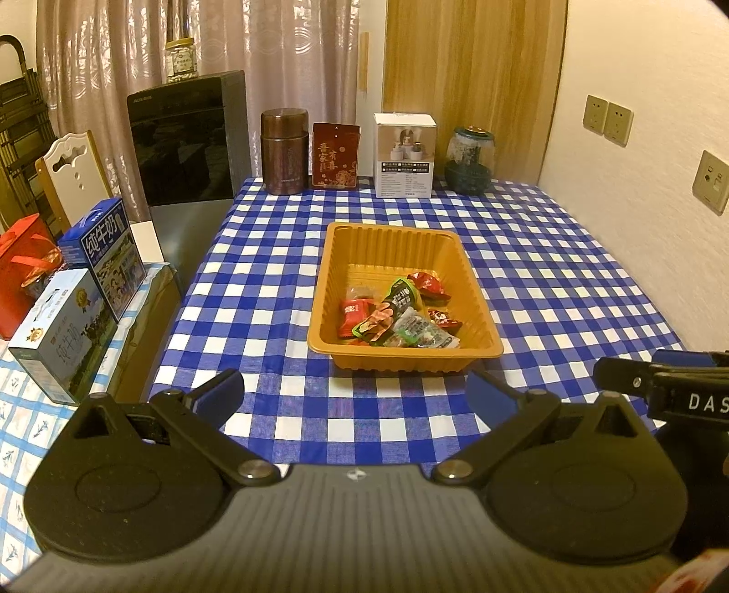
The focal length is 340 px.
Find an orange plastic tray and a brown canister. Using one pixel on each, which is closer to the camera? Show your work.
Orange plastic tray: pixel (360, 254), depth ≈ 55.5 cm
Brown canister: pixel (284, 128), depth ≈ 67.8 cm
Depths: 55.5 < 67.8
Closer: orange plastic tray
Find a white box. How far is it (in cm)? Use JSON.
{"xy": [403, 137], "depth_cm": 68.1}
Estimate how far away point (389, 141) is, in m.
0.69
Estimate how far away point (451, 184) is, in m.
0.81
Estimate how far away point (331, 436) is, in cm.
32.6
